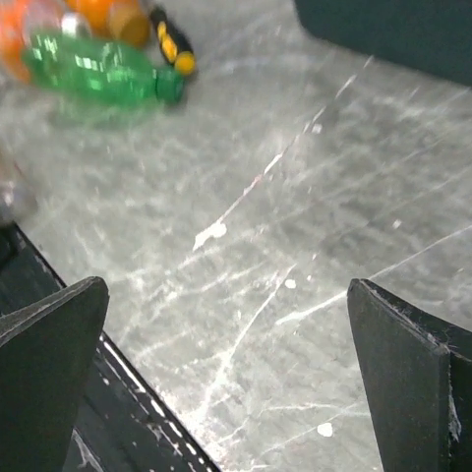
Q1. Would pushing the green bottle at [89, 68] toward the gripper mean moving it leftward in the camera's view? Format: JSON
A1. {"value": "no"}

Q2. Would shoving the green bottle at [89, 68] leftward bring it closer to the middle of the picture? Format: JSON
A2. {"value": "no"}

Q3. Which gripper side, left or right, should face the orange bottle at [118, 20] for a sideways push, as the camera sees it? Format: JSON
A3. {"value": "left"}

